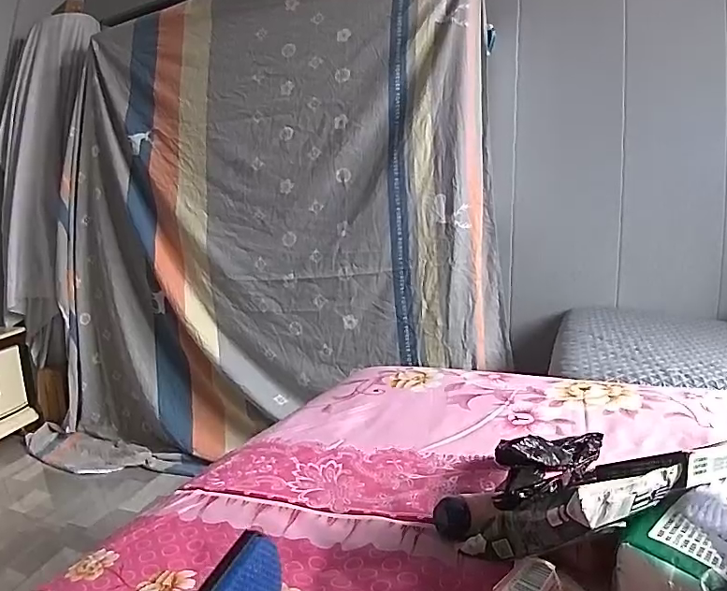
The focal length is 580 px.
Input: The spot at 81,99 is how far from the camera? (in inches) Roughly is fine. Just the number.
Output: 79
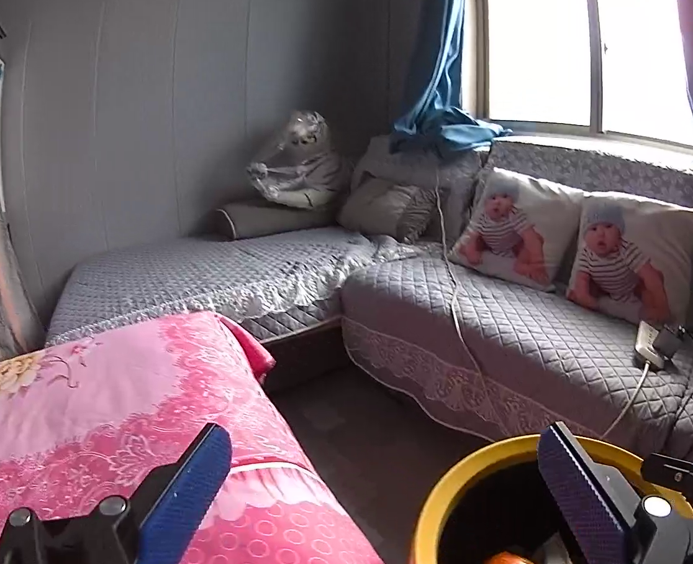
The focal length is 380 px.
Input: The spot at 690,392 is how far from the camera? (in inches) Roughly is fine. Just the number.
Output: 20
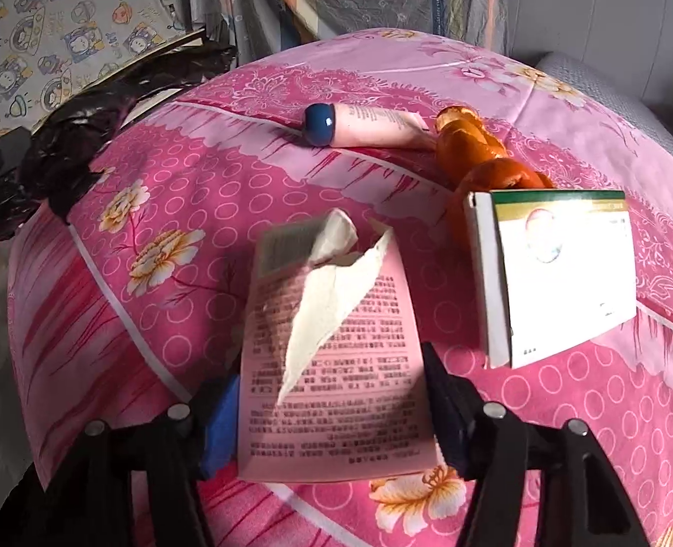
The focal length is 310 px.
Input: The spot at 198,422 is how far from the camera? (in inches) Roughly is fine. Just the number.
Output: 3
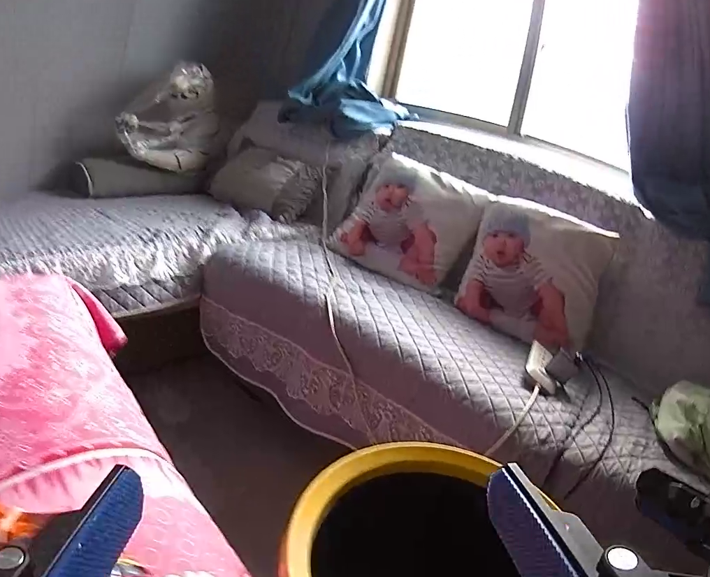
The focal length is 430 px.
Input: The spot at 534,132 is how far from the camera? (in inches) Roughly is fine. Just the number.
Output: 67
